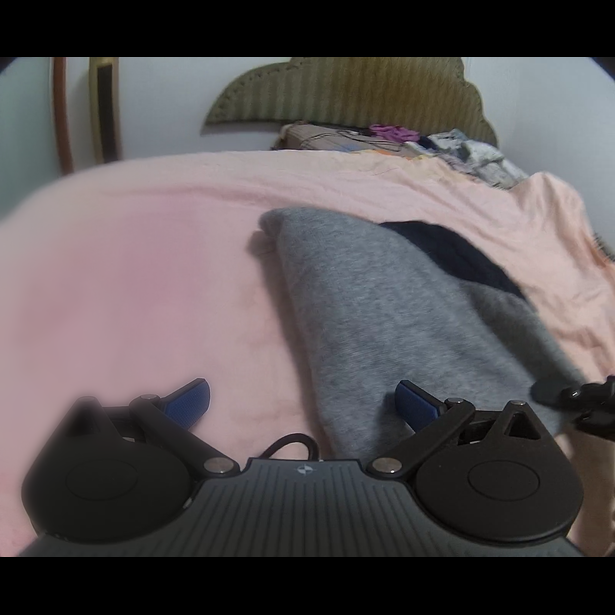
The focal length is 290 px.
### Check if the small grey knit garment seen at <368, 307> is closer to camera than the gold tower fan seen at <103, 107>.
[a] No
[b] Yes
b

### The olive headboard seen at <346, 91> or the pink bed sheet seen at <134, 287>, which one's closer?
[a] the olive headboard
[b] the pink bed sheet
b

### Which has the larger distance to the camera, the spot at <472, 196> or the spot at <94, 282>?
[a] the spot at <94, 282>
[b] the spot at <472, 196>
b

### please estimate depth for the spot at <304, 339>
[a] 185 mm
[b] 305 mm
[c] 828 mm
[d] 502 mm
a

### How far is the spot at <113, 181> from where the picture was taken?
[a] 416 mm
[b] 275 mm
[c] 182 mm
a

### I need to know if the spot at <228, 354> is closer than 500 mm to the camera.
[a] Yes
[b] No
a

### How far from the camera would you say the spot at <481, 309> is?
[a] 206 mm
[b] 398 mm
a

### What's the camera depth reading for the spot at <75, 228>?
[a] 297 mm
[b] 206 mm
a

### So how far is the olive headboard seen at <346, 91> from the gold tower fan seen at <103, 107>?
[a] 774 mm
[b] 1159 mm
b

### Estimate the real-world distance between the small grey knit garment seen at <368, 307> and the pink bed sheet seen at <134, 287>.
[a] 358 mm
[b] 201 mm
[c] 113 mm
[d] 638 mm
b

